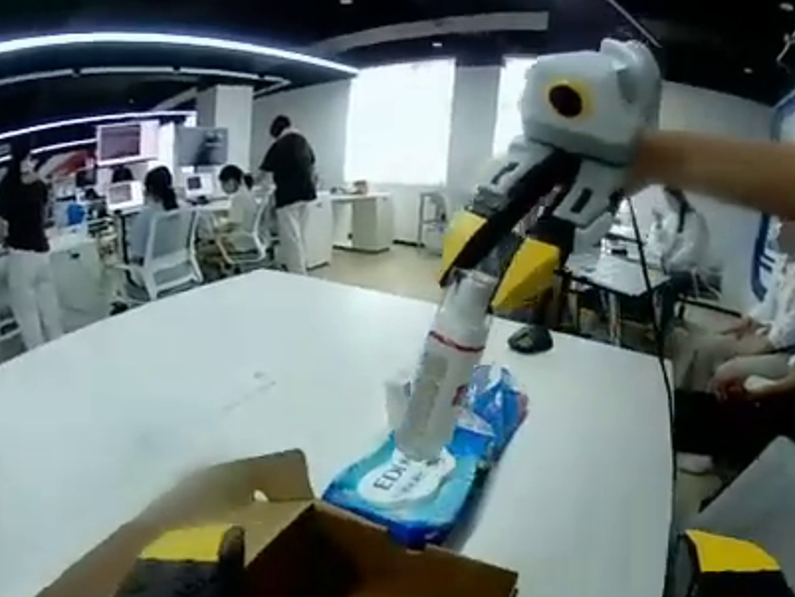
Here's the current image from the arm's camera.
After exchanging the positions of the bottle at pixel (462, 322) and the wipes pack, would the camera see the wipes pack as the more distant of the two? Answer in JSON. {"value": "no"}
Suppose the photo is turned upside down. Does the bottle at pixel (462, 322) end up nearer the top than the wipes pack? Answer in JSON. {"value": "no"}
